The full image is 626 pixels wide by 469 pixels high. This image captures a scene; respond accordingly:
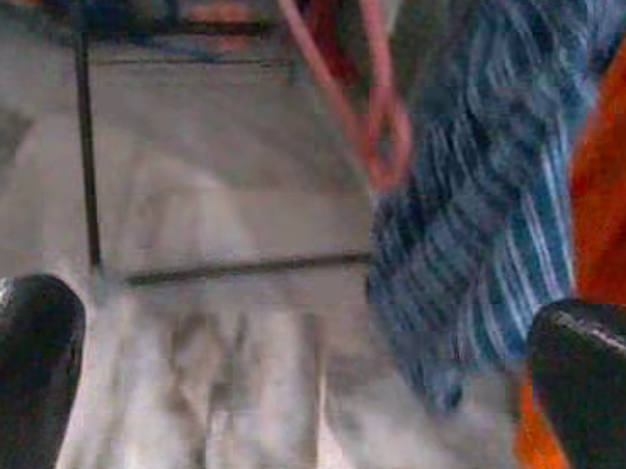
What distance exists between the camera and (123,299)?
3.333 ft

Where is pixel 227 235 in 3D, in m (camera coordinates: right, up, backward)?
(-0.146, -0.003, -1.163)

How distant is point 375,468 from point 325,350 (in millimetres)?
194

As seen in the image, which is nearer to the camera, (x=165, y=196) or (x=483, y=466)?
(x=483, y=466)

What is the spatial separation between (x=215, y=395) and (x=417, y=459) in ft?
0.961

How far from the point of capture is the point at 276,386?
3.214 feet

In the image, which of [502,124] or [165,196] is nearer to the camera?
[502,124]

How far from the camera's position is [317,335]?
106.0cm

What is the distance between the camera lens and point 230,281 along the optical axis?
1.095m

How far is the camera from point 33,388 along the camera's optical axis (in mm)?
78

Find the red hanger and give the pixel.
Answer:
(371,124)

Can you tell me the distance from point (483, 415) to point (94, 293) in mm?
607

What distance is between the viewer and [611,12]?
18.47 inches

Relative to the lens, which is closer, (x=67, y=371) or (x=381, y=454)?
(x=67, y=371)

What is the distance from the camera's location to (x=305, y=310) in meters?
1.090

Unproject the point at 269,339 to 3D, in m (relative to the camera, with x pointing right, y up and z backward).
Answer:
(-0.066, -0.158, -1.034)

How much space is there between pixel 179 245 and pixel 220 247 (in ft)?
0.220

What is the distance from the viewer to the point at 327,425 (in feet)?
3.137
